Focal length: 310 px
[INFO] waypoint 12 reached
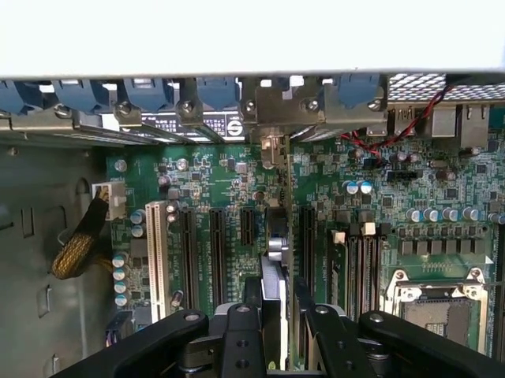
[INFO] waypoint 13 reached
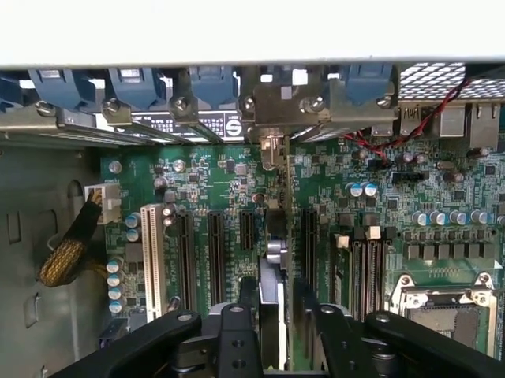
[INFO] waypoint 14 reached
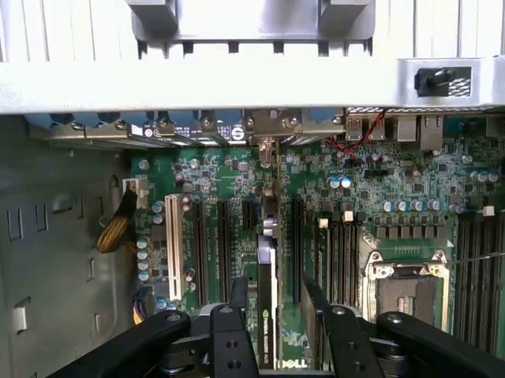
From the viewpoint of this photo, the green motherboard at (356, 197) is 0.260 metres away.
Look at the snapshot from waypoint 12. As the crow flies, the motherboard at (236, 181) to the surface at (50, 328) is 0.135 metres.
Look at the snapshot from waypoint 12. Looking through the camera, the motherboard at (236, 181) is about 0.213 metres away.
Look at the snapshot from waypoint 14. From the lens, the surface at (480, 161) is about 0.260 metres away.
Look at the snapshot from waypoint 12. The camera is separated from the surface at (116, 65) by 0.058 metres.
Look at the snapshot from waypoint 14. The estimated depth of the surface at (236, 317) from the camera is 0.100 metres.
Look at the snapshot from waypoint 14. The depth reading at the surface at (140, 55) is 0.264 metres.
